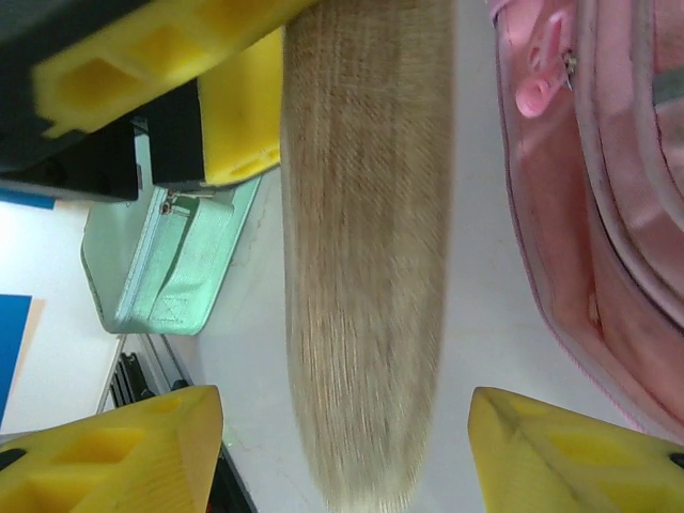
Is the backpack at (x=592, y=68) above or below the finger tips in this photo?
above
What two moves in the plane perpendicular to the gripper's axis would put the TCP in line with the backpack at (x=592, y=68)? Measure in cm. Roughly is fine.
right 9 and up 7
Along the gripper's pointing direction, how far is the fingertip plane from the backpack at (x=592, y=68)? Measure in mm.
101
